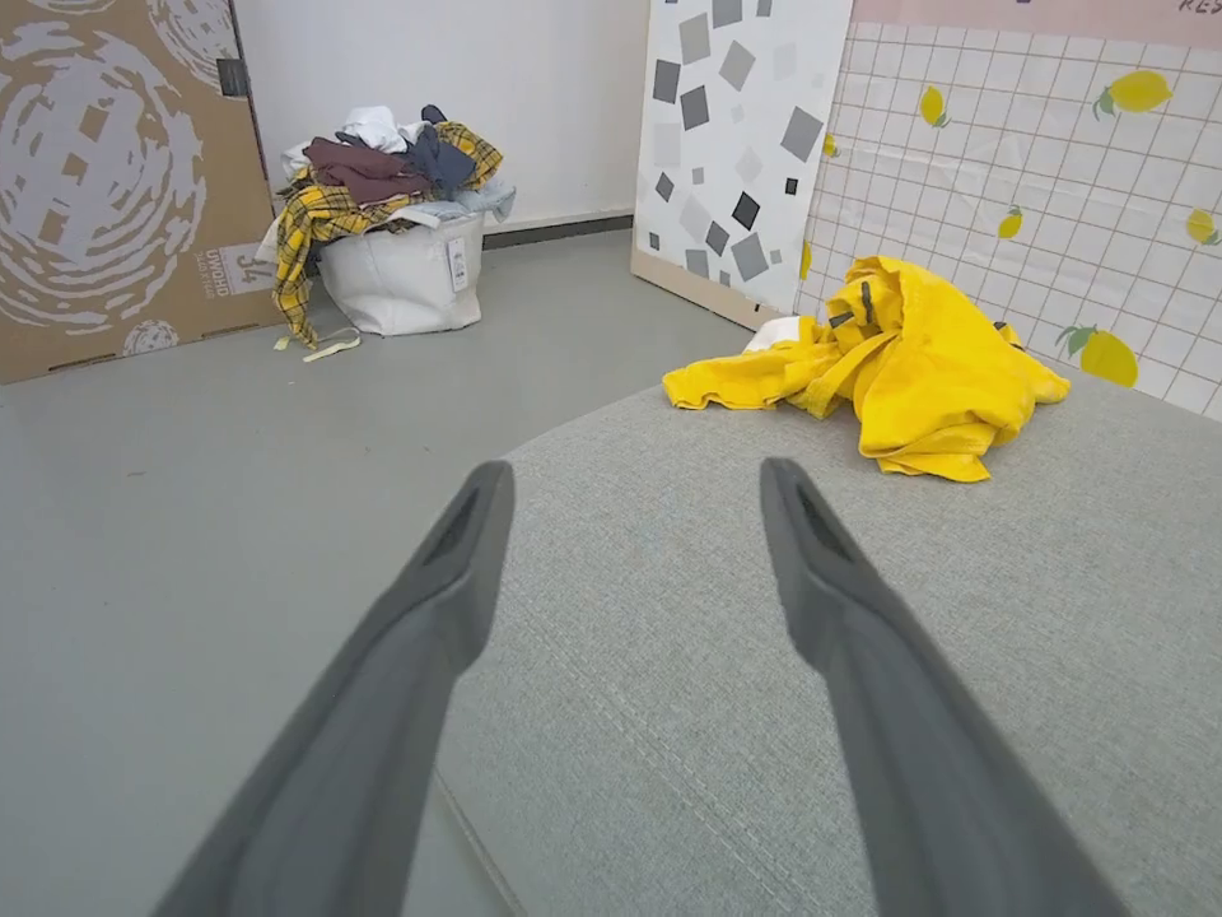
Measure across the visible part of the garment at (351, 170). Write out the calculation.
Actual size ≈ 22.5 cm
Endpoints: (306, 156), (419, 192)
Apparent size = √((419 - 306)² + (192 - 156)²) = 119 px
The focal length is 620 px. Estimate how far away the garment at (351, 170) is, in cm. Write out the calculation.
Depth = focal length × actual size / apparent size = 620 × 22.5 / 119 = 117.2 cm
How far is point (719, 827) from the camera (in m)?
0.219
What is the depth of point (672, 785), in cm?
23.2
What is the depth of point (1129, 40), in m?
0.765
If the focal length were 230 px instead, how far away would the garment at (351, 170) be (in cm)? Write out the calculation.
Depth = focal length × actual size / apparent size = 230 × 22.5 / 119 = 43.5 cm
